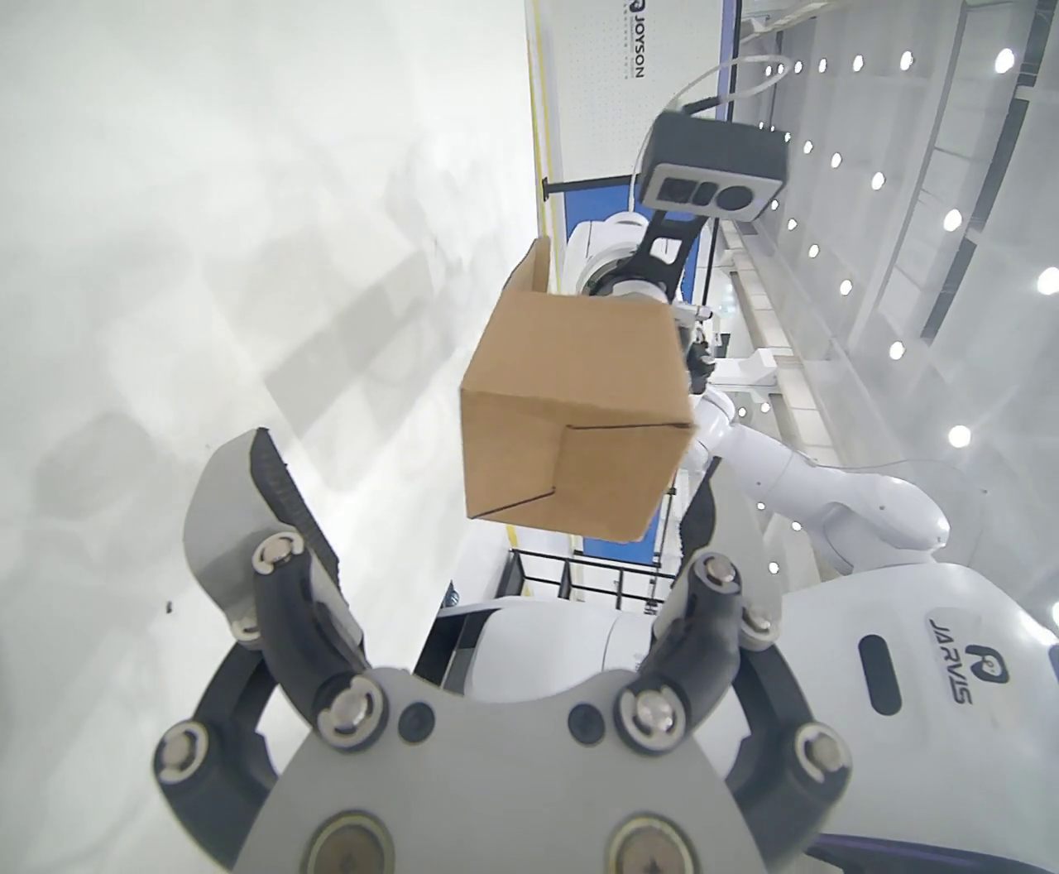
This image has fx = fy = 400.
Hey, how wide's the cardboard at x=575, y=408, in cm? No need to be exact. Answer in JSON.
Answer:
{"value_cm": 8}
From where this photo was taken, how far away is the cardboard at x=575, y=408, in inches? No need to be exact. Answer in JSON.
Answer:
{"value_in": 5}
